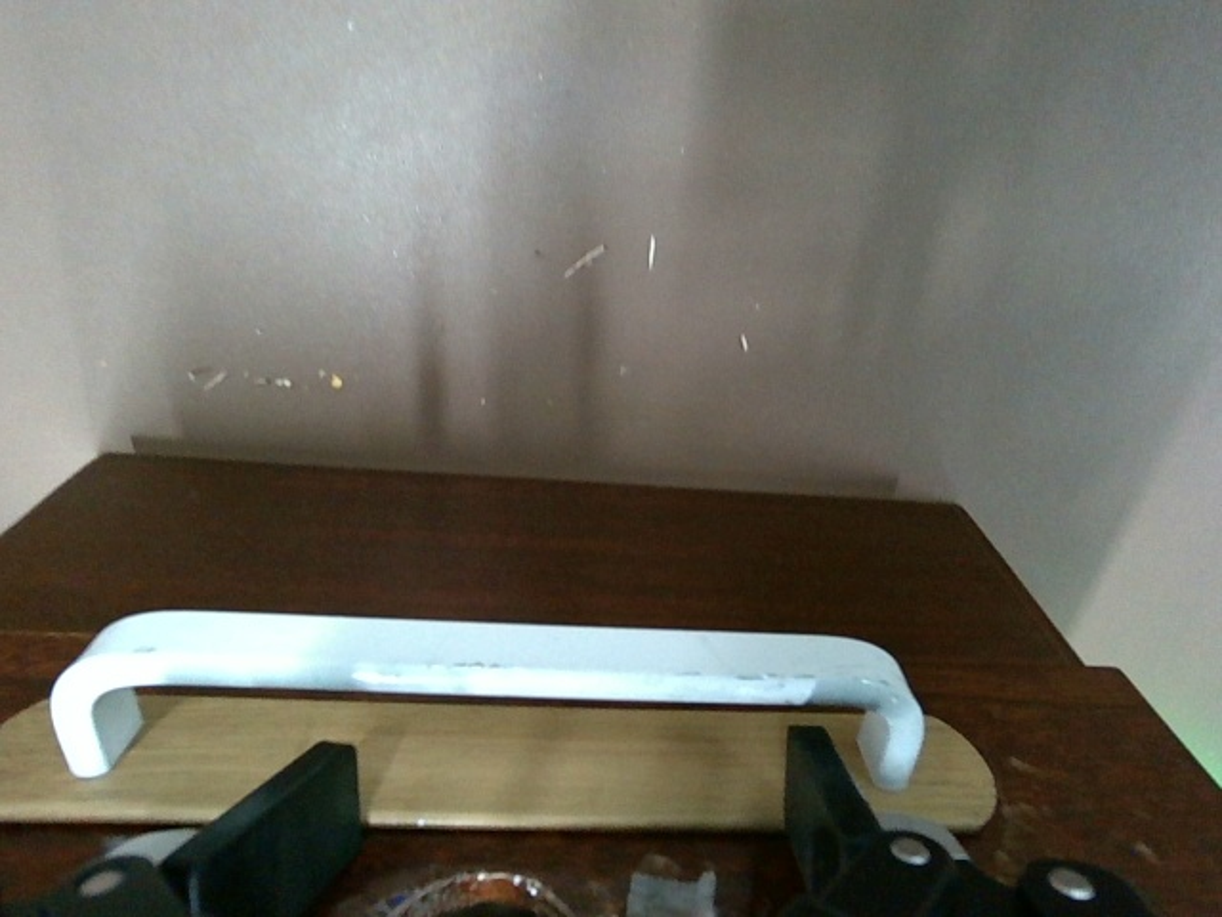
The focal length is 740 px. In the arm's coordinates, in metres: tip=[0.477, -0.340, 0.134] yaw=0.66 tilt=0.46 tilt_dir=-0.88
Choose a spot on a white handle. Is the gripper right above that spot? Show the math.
White handle: pixel (155, 648)
Going straight down, the gripper lands at: (570, 746)
Error right in the image ≈ -0.074 m
Error up in the image ≈ 0.042 m
Image right, in the arm's axes = (cos(yaw), sin(yaw)) = (cos(0.66), sin(0.66)) = (0.790, 0.613)
Image up, in the arm's axes = (-sin(yaw), cos(yaw)) = (-0.613, 0.790)
Move = error right × image right + error up × image up = -0.074 × (0.790, 0.613) + 0.042 × (-0.613, 0.790) = (-0.084, -0.012) m
Goal = tip + move = (0.477, -0.340) + (-0.084, -0.012) = (0.393, -0.352) m
Length of the move = √((-0.084)² + (-0.012)²) = 0.085 m
Lined up (within 0.02 m)? 0.085 ≥ 0.02, so no
